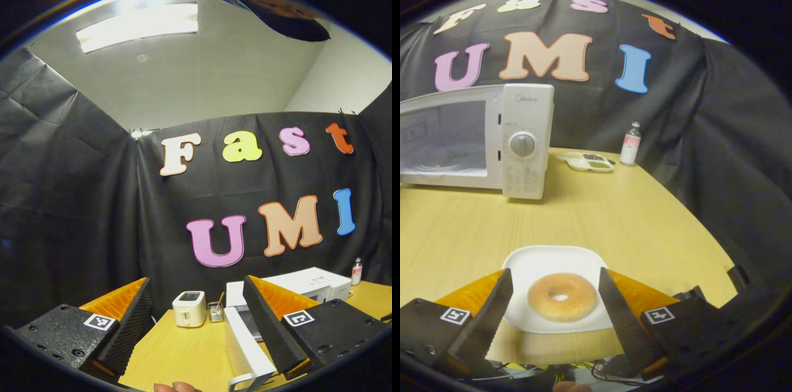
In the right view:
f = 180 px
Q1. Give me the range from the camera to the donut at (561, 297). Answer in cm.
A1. 16.8

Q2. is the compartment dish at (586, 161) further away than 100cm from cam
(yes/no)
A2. no

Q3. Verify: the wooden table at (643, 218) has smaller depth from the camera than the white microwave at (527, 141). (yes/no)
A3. no

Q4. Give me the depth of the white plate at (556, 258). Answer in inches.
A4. 9.0

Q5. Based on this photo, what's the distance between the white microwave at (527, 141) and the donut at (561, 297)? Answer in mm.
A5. 262

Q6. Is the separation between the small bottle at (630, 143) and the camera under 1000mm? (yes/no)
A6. yes

